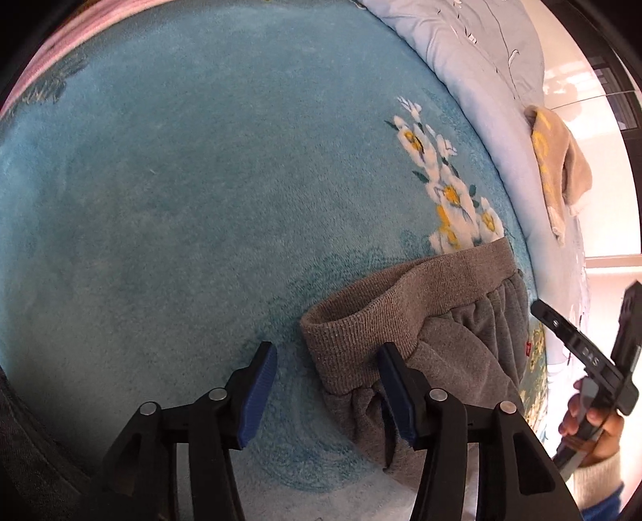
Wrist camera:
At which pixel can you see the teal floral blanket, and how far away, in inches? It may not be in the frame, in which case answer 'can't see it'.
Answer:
(181, 200), 4.3 inches
